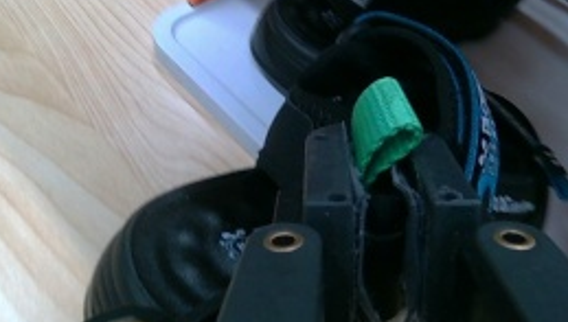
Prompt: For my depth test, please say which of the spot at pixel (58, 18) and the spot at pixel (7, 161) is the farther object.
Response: spot at pixel (58, 18)

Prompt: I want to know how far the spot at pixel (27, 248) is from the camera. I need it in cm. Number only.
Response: 19

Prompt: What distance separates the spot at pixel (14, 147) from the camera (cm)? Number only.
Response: 22

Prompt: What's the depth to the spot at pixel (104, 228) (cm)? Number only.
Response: 20

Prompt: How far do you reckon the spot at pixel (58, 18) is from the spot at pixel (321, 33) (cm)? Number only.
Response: 14

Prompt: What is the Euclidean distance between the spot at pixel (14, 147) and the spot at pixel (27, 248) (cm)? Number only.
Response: 5

